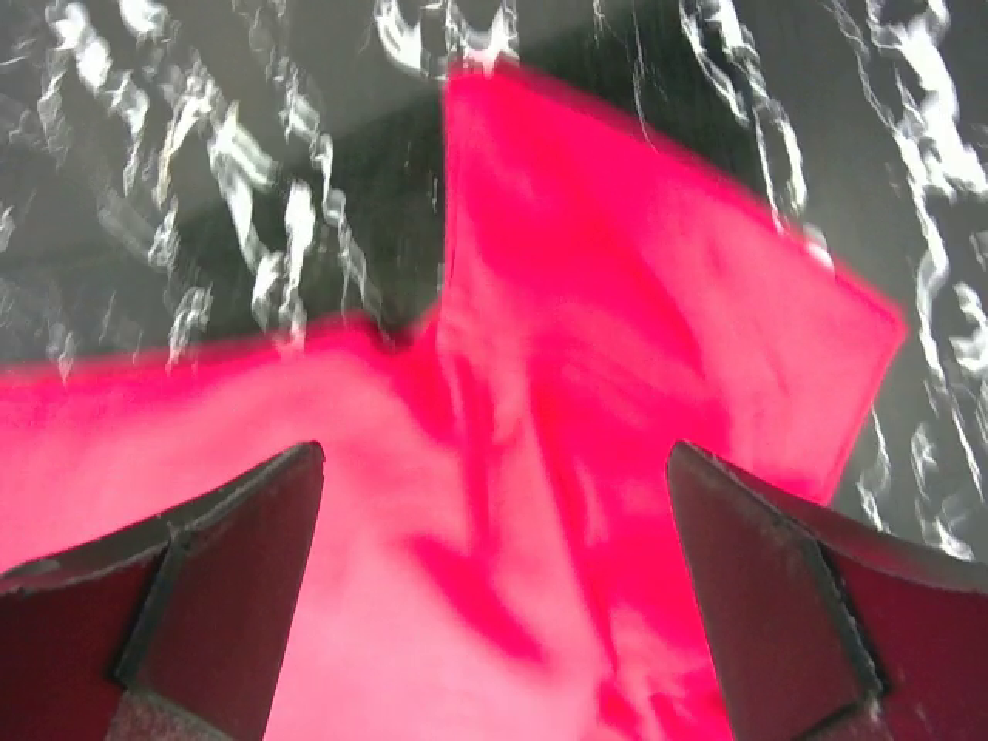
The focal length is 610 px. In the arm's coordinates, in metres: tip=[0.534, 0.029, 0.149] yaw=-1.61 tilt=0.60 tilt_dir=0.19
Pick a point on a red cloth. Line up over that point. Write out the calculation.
Red cloth: pixel (496, 590)
Where the gripper would land: (539, 345)
Error right in the picture ≈ -0.019 m
Error up in the picture ≈ -0.119 m
Picture right, in the arm's axes = (cos(yaw), sin(yaw)) = (cos(-1.61), sin(-1.61)) = (-0.039, -0.999)
Picture up, in the arm's axes = (-sin(yaw), cos(yaw)) = (0.999, -0.039)
Move = error right × picture right + error up × picture up = -0.019 × (-0.039, -0.999) + (-0.119) × (0.999, -0.039) = (-0.118, 0.024) m
New position = tip + move = (0.534, 0.029) + (-0.118, 0.024) = (0.416, 0.053) m
Distance to move = √((-0.118)² + 0.024²) = 0.120 m
Lined up to begin with (within 0.02 m)? 0.120 ≥ 0.02, so no
